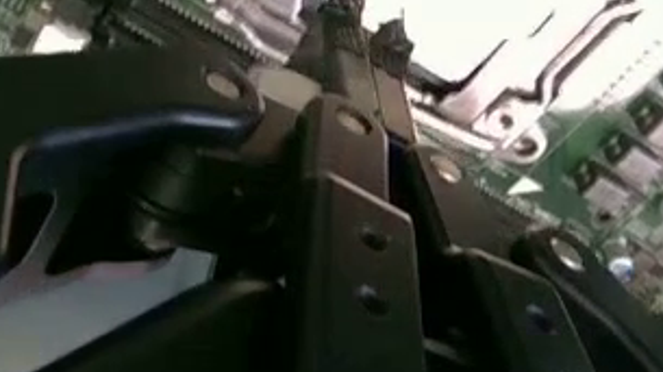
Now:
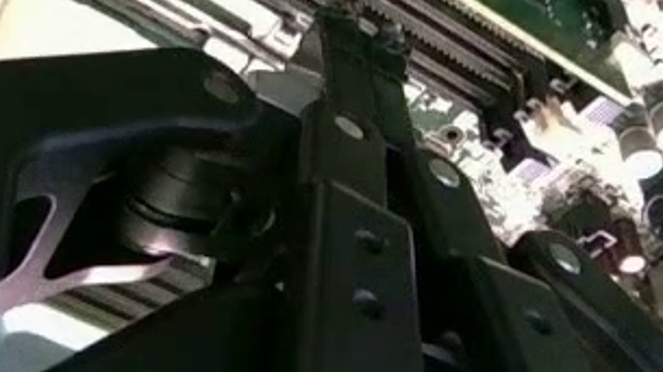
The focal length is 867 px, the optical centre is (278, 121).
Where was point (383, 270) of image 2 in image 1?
on the gripper
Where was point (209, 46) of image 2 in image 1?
out of view
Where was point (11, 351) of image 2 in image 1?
hidden
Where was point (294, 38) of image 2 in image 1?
out of view
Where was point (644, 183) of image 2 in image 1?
out of view
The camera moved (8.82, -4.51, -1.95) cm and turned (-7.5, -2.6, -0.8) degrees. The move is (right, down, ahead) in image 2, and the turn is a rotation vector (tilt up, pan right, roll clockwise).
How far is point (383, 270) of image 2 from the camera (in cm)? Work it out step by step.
In image 1: it moves with the camera, so can't triangulate
Estimated depth ≈ 8.8 cm
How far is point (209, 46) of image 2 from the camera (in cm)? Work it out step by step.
In image 1: out of view, so can't triangulate
Estimated depth ≈ 17.8 cm
